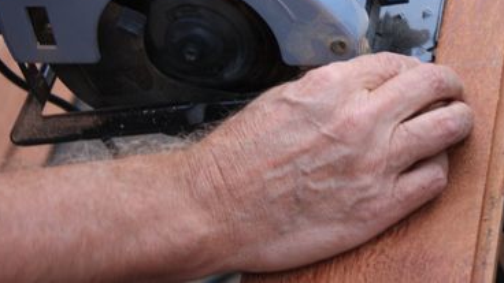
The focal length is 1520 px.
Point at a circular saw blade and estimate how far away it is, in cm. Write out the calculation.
Pixel: (177, 48)
Edge pixels: (54, 67), (275, 40)
Size in the image = √((275 − 54)² + (67 − 40)²) = 223 px
Real size ≈ 14.4 cm
Distance from the camera = focal length × real size / size in the image = 1520 × 14.4 / 223 = 98.2 cm
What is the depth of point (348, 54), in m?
0.951
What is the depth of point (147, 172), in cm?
90.3
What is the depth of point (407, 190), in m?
0.898
